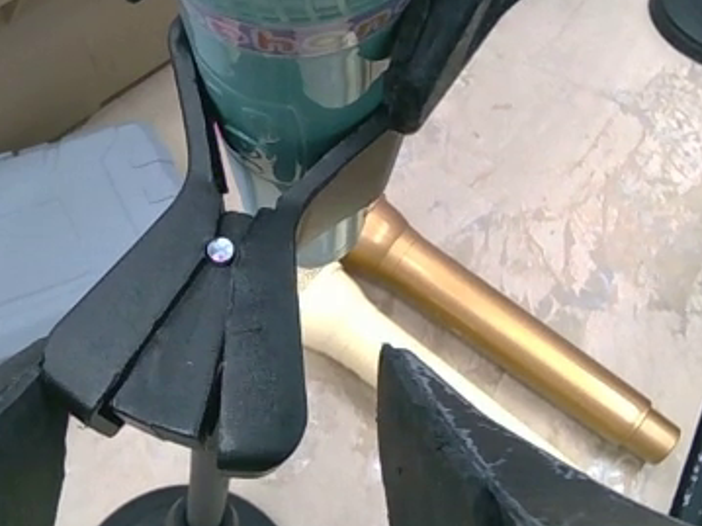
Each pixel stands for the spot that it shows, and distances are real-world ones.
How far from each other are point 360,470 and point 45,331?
17.4cm

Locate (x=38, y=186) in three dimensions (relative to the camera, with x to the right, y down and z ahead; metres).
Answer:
(-0.167, -0.041, 0.432)

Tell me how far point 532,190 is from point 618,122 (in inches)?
4.05

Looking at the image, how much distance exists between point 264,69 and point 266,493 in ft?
1.155

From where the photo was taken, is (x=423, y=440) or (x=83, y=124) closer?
(x=423, y=440)

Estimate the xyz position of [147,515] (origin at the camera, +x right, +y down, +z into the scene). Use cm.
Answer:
(-9.8, 12.0, 39.8)

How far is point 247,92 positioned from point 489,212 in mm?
450

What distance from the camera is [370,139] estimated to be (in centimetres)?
12.6

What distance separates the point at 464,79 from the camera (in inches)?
23.98

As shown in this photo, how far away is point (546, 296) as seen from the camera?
521 mm

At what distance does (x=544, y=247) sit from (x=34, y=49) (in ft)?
1.072

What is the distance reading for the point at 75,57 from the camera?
456 millimetres

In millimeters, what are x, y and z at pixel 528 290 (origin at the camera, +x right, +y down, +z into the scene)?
(106, 16, 521)

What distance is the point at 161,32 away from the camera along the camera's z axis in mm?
514

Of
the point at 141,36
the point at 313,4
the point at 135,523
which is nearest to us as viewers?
the point at 313,4

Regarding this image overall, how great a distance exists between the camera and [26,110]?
455 mm

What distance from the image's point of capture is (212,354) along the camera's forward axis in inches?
4.74

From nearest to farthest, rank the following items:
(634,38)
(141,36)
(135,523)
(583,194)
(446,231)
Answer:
(135,523) → (141,36) → (446,231) → (583,194) → (634,38)

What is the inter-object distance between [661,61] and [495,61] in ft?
0.448

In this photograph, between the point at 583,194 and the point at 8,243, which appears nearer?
the point at 8,243

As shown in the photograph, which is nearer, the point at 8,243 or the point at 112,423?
the point at 112,423

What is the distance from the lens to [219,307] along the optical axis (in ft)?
0.404

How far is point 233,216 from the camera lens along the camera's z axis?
128 mm
